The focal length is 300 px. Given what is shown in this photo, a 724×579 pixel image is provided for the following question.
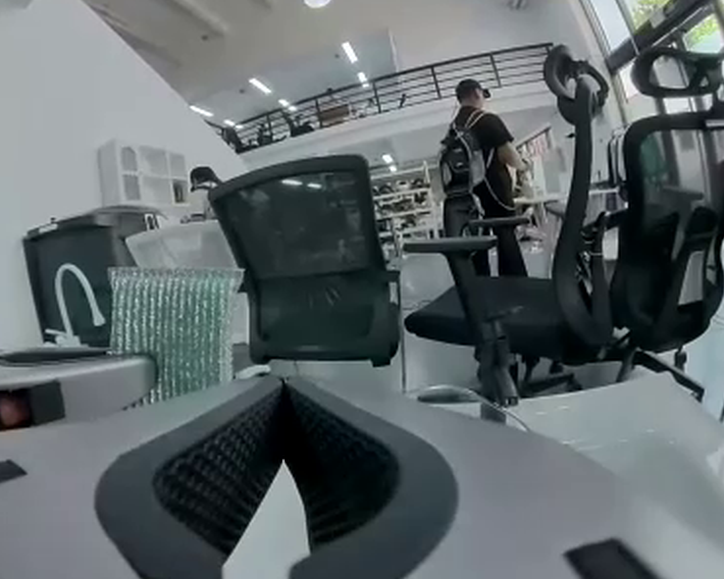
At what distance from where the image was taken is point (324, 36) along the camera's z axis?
4.258 m

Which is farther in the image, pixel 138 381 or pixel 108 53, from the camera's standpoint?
pixel 108 53

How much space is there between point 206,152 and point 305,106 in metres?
2.873

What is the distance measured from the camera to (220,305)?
0.166 meters

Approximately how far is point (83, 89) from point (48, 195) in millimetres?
1085

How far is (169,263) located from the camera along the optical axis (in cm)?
94.8

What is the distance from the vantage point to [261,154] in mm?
5323

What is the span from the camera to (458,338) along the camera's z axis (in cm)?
84.1

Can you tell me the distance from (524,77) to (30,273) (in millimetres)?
6900

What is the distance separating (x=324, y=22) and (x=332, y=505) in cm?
637.0

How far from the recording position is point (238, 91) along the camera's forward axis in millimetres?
4772

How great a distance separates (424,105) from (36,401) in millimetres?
5869

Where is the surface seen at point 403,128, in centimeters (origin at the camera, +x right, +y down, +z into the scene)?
(84.1, -281.2, 486.5)

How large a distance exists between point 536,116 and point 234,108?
5.989 m

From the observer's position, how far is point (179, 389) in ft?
0.517

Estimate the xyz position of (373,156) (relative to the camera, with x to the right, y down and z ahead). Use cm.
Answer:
(30.3, -253.3, 537.6)

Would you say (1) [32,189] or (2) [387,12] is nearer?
(1) [32,189]

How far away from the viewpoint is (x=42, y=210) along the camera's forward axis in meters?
1.220

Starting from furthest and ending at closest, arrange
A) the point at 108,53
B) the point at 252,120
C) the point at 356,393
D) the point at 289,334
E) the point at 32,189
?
the point at 252,120 > the point at 108,53 > the point at 32,189 > the point at 289,334 > the point at 356,393

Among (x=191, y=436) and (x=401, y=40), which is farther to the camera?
(x=401, y=40)

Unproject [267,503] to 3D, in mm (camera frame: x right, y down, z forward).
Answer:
(-110, 296, 357)

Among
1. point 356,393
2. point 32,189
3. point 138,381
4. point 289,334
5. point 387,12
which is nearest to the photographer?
point 356,393

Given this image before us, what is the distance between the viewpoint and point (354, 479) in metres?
0.080
